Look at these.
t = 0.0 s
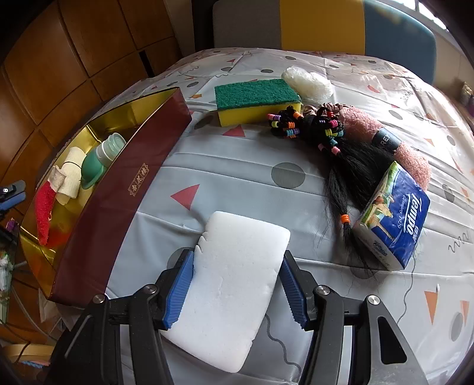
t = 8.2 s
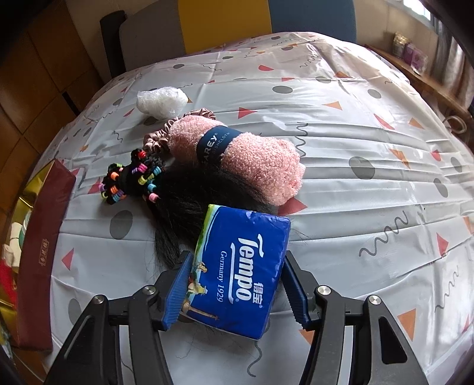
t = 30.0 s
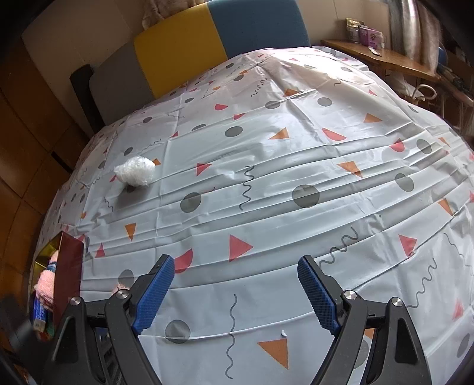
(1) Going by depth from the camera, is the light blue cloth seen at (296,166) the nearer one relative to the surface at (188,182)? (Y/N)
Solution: Y
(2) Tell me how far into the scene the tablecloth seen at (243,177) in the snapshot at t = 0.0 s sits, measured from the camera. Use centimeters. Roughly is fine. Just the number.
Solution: 16
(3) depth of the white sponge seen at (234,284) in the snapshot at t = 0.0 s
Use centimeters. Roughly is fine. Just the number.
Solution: 10
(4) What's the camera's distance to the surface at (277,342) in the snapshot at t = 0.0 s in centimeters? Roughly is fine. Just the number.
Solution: 9
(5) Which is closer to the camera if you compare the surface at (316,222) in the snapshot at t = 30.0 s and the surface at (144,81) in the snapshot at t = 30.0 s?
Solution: surface at (316,222) in the snapshot at t = 30.0 s
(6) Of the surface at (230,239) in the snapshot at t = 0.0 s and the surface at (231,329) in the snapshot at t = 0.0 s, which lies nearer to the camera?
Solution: surface at (231,329) in the snapshot at t = 0.0 s
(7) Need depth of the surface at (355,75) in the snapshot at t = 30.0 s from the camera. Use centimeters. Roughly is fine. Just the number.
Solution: 26
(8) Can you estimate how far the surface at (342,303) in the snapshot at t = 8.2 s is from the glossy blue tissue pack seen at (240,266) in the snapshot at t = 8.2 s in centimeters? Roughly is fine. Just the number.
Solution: 6
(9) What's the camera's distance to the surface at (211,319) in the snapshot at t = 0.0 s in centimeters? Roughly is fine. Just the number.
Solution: 9
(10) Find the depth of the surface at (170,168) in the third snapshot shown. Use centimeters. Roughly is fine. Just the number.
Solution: 28
